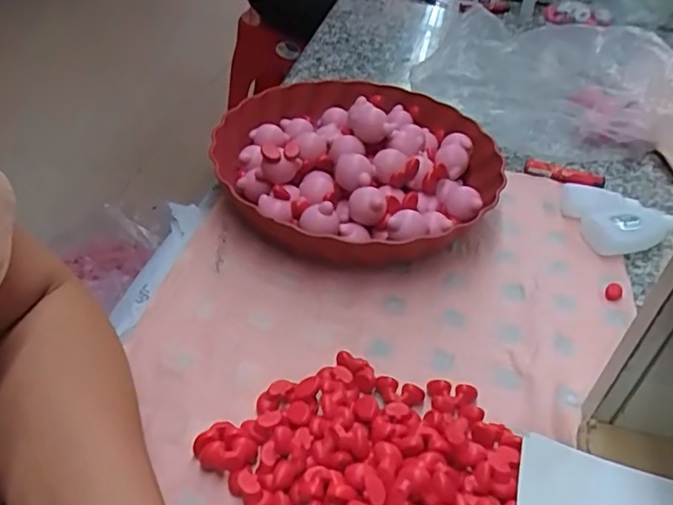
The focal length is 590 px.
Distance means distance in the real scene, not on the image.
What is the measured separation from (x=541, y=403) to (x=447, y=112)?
1.034 ft

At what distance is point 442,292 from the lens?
0.458 metres

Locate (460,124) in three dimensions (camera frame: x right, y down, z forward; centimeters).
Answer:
(11.9, -12.3, 57.1)

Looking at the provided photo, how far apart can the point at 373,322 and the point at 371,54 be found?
52.4 cm

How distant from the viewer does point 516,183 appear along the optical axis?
0.573 metres

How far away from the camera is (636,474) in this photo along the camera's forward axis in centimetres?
32.8

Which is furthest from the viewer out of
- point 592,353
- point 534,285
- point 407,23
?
point 407,23

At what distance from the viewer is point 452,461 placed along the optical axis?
326mm

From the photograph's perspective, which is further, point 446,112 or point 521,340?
point 446,112

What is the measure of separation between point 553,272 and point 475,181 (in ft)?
0.327

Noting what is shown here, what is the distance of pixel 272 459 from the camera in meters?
0.328

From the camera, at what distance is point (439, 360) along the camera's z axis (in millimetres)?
406

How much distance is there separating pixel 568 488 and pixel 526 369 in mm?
96

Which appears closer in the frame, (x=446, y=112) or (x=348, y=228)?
(x=348, y=228)

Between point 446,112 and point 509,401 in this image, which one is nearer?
point 509,401

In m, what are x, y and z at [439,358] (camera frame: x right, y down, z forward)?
(0.071, 0.073, 0.408)

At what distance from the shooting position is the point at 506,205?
542mm

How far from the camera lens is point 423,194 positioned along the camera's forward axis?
492 millimetres

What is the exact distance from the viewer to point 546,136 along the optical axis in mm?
596

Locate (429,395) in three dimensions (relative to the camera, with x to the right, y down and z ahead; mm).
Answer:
(60, 92, 379)

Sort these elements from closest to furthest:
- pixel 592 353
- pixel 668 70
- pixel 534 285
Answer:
1. pixel 592 353
2. pixel 534 285
3. pixel 668 70

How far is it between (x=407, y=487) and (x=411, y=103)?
0.403 m

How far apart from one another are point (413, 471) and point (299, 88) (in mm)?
424
